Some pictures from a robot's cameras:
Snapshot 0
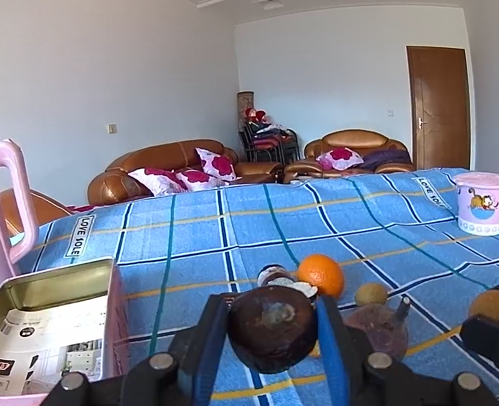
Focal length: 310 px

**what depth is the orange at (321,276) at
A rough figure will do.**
roughly 10 inches

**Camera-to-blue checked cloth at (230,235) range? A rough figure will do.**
roughly 17 inches

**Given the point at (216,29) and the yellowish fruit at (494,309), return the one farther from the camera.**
the point at (216,29)

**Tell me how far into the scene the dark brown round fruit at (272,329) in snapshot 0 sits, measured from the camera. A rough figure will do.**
roughly 4 inches

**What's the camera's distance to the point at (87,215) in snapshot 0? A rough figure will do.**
roughly 18 inches

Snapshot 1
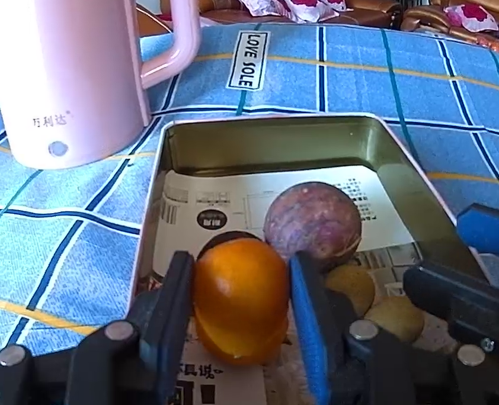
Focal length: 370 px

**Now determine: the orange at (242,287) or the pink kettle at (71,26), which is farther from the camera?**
the pink kettle

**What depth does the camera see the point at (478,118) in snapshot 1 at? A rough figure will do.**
roughly 12 inches

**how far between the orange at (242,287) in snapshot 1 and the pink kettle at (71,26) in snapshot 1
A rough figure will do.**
roughly 9 inches

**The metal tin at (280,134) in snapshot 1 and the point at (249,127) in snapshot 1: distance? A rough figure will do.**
roughly 1 inch

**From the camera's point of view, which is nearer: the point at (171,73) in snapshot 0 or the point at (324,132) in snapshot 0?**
the point at (171,73) in snapshot 0

